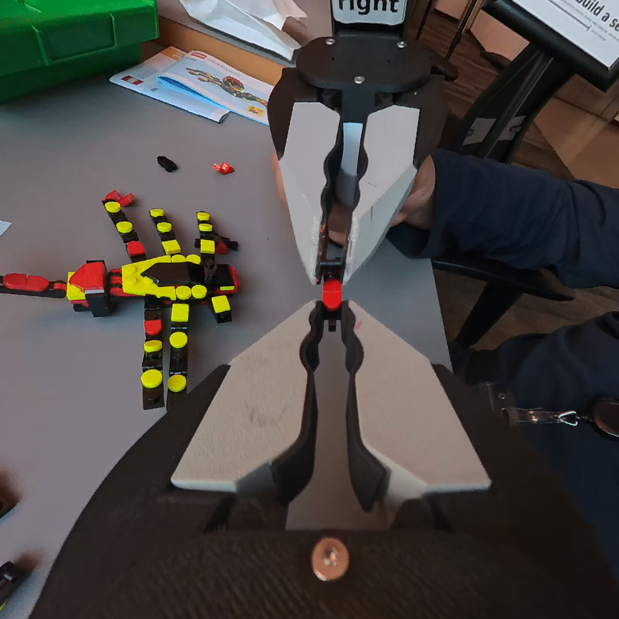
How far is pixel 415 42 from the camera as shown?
19.0 centimetres

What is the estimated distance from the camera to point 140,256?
0.201m

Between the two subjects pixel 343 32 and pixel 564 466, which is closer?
pixel 343 32

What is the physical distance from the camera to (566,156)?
3347mm

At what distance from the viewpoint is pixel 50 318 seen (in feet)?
0.588

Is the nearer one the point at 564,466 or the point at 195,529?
the point at 195,529

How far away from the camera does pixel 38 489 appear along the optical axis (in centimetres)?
13.3

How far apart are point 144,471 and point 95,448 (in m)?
0.103

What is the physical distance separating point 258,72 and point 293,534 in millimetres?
507

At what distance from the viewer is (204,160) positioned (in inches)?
11.94

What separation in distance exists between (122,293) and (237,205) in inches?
5.05

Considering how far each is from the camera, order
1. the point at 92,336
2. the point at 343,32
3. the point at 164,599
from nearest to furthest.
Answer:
the point at 164,599
the point at 92,336
the point at 343,32

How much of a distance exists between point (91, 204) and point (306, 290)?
15.5 centimetres

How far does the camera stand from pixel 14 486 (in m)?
0.132

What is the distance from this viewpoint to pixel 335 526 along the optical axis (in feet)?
0.475

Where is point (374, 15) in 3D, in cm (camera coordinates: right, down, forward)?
(3.7, -16.0, 18.8)

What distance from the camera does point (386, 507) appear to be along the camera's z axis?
0.225 ft

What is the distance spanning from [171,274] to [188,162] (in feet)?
0.496

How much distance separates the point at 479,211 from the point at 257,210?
0.682ft

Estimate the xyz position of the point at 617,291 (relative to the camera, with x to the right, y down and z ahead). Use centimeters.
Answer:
(195.0, -11.0, 190.4)

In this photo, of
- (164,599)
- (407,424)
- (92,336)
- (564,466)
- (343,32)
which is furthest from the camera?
(564,466)

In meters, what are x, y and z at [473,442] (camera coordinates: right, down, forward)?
(0.037, 0.030, 0.067)

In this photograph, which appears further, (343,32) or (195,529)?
(343,32)
